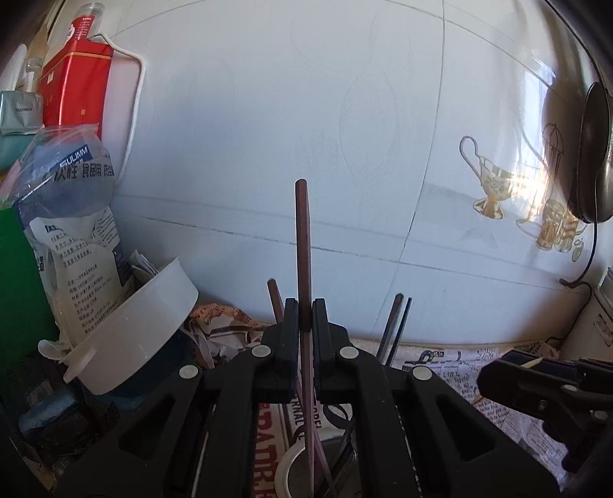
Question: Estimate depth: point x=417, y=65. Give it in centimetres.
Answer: About 16.1cm

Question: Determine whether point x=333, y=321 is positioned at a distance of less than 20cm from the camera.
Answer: No

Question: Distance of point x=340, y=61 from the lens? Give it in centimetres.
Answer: About 17.1cm

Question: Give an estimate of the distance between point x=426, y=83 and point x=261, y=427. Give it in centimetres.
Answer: About 40.9cm

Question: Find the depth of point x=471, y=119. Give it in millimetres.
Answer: About 175mm

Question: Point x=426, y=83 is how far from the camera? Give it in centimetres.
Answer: About 16.8cm

